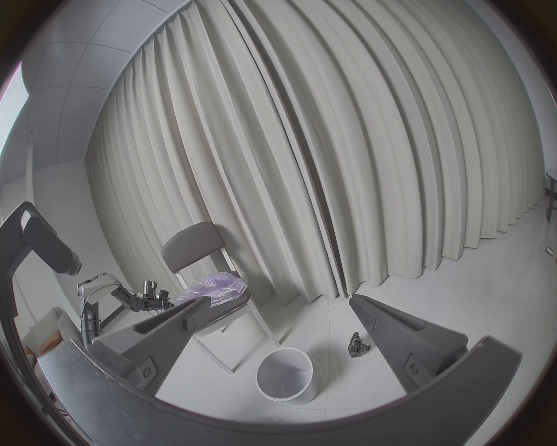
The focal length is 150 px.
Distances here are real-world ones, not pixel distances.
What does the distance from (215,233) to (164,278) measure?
4.212ft

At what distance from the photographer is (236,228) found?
998 millimetres

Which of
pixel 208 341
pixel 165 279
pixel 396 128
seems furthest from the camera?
pixel 165 279

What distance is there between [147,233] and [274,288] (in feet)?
4.710

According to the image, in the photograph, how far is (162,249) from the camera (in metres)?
0.771

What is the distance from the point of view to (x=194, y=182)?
0.981 meters

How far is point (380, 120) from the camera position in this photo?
1.749ft

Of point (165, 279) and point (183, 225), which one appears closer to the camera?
point (183, 225)

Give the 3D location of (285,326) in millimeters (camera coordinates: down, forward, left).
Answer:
(674, 870, -51)

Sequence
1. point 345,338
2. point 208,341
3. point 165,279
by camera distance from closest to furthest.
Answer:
point 345,338 < point 208,341 < point 165,279

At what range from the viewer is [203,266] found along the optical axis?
1.171 meters

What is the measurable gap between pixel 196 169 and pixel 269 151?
1.623 ft

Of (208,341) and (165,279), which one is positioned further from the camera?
(165,279)

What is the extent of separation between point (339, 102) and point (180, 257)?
3.921 feet

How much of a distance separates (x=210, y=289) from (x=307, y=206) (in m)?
0.665

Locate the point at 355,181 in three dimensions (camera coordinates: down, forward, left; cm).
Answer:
(-20.9, 68.7, -38.8)

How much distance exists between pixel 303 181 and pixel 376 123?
1.507ft

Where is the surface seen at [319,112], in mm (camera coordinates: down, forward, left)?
(-544, 622, -204)

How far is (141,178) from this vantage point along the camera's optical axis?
105.6 cm

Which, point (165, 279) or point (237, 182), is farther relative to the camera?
point (165, 279)

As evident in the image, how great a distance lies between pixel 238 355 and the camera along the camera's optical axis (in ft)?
2.435

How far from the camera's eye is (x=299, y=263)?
0.904 m

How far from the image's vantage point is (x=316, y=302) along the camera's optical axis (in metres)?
0.976
